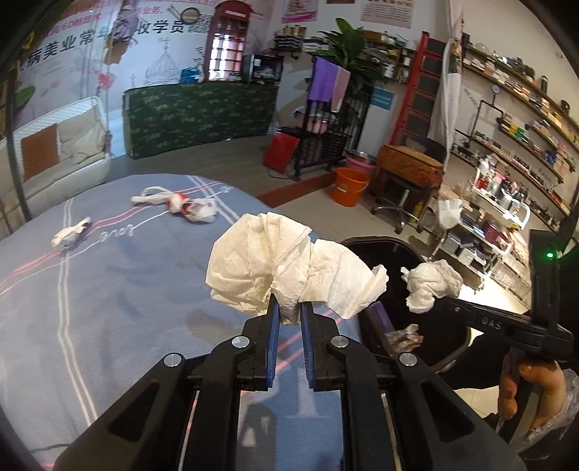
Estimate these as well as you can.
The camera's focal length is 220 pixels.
1. Measure the surface at (274, 80) to the surface at (323, 100), straight line. (in cm) Answer in JSON.
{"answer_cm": 166.0}
2. the surface at (182, 315) or the surface at (208, 146) nearer to camera
Answer in JSON.
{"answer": "surface at (182, 315)"}
3. Please tell me the depth of the surface at (237, 288) as seen from the camera. (in cm) Answer in JSON.
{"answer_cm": 12.8}
4. Tell me how much more distant the surface at (274, 80) is than the surface at (160, 286). (in cm) Answer in JSON.
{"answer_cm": 219.8}
5. How far away from the viewer does the surface at (323, 100) sit, in cm? Answer in JSON.
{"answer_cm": 137.0}
6. Depth reading at the surface at (121, 301), in cm? Answer in JSON.
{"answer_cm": 20.3}
